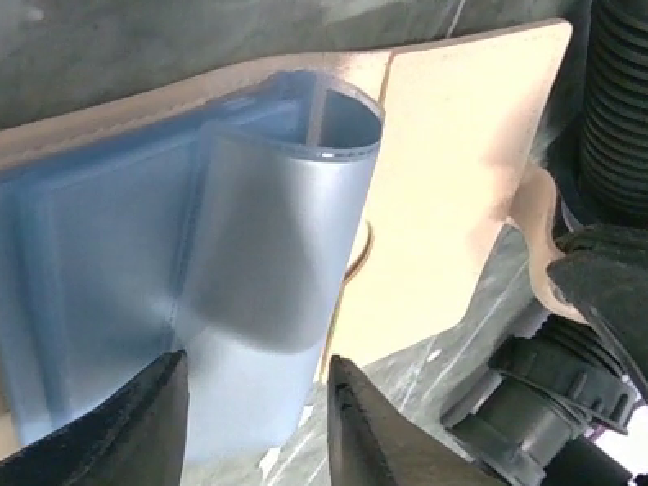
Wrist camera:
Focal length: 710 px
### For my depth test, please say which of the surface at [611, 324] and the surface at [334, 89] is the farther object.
The surface at [611, 324]

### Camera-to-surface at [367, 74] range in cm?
15.4 centimeters

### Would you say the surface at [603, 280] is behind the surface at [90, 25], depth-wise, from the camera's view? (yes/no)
Yes

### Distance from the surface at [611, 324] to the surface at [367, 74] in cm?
8.5 centimeters

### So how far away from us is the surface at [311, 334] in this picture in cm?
15.3 centimeters

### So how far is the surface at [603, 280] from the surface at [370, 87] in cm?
7.1 centimeters

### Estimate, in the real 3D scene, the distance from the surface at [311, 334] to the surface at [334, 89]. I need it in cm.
5.2 centimeters

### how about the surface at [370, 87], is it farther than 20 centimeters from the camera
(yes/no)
No

